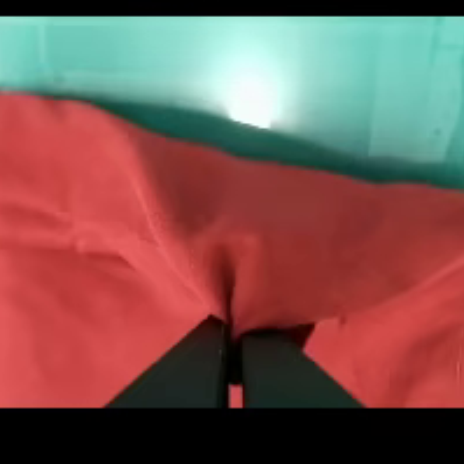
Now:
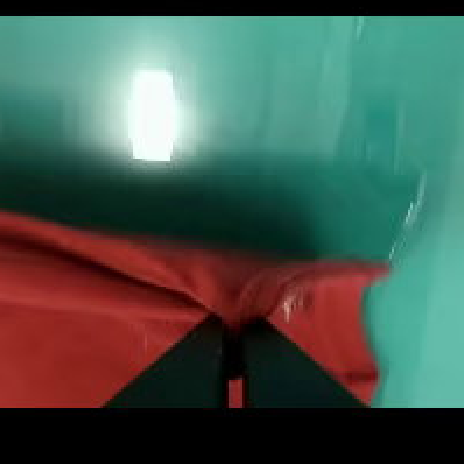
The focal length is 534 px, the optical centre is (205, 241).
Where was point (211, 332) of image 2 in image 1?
on the gripper
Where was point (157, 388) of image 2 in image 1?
on the gripper
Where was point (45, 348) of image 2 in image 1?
out of view
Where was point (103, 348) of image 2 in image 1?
out of view
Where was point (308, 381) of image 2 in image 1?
on the gripper
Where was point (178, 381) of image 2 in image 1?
on the gripper
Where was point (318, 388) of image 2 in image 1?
on the gripper
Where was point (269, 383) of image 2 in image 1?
on the gripper
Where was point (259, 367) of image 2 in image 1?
on the gripper
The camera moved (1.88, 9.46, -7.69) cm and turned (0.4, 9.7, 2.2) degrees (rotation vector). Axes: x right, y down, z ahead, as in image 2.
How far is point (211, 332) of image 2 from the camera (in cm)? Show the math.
Same point in image 1: it moves with the camera, so can't triangulate
Depth ≈ 14.6 cm
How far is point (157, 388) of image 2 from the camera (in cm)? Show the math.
Same point in image 1: it moves with the camera, so can't triangulate
Depth ≈ 11.3 cm
